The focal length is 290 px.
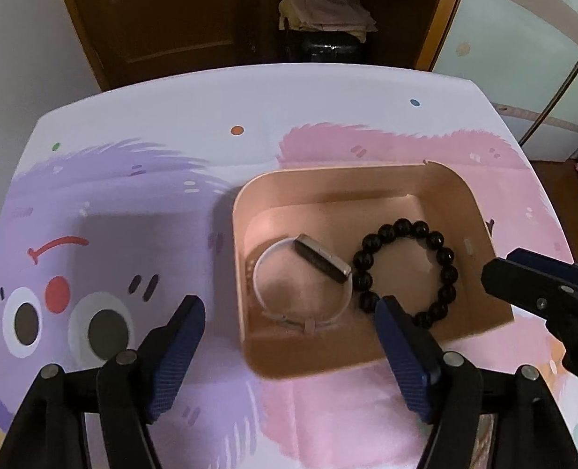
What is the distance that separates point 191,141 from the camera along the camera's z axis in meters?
0.256

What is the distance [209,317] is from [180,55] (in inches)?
54.27

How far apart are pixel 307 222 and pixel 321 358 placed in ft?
0.335

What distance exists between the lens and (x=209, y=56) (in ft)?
3.819

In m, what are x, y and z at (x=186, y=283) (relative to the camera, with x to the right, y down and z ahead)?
(-0.075, 0.037, 0.200)

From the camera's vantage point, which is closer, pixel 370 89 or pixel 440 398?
pixel 440 398

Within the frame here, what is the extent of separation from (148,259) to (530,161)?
187.5 cm

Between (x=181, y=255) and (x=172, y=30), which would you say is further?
(x=172, y=30)

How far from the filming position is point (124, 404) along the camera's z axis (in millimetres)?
54

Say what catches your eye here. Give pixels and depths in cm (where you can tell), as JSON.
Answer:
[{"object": "black bead bracelet", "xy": [409, 274]}, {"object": "dark metal bar", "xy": [312, 283], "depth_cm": 20.3}, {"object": "pink tray", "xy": [451, 200], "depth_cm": 20.8}]

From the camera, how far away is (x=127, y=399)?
2.21 inches

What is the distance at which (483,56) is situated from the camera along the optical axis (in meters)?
0.616

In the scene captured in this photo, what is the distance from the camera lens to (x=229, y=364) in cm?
17.8

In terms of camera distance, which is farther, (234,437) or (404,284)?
(404,284)

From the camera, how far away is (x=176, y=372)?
82 millimetres

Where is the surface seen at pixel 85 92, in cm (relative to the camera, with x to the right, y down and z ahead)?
(-96.7, -66.6, 98.9)

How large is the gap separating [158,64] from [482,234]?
4.860 ft

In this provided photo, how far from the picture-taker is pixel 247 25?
105.0 cm
